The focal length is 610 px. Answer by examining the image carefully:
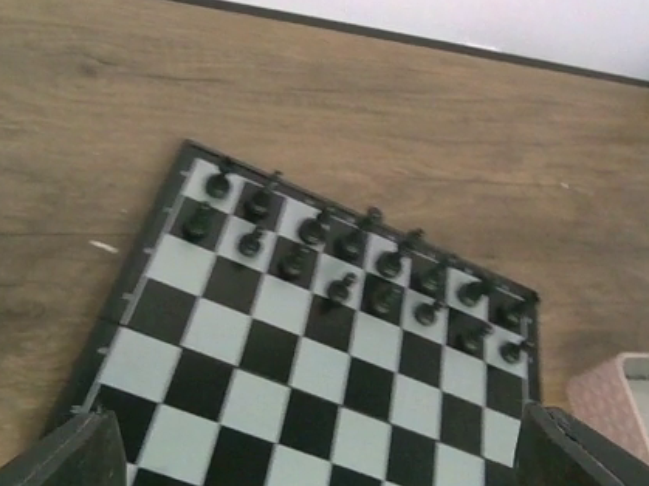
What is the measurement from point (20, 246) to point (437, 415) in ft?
0.85

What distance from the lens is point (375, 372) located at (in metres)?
0.36

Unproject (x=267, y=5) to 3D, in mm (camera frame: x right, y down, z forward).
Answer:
(-54, -225, 567)

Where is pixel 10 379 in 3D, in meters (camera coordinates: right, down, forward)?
(-0.154, 0.067, 0.296)

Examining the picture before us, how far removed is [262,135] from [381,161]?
0.10 meters

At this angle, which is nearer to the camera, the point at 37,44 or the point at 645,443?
the point at 645,443

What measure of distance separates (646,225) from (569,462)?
595 millimetres

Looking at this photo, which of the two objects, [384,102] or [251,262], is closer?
[251,262]

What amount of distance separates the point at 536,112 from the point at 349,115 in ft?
0.78

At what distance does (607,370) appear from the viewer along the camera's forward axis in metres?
0.41

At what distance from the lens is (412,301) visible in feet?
1.33

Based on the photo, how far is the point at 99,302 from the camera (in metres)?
0.34

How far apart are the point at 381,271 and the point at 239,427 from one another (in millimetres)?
144

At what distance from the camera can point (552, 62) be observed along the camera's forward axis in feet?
2.45

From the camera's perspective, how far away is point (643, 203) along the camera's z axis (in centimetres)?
61.7

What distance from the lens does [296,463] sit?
0.32 m

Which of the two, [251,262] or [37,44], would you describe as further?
[37,44]

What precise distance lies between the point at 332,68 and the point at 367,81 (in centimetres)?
3.5

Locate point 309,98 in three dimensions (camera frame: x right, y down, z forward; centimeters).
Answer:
(-1.3, -11.9, 49.6)

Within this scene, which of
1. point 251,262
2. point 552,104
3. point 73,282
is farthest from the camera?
point 552,104

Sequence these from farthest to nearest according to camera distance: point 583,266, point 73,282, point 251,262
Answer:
point 583,266 > point 251,262 > point 73,282

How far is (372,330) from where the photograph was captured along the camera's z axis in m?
0.38

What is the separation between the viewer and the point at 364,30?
2.019 feet
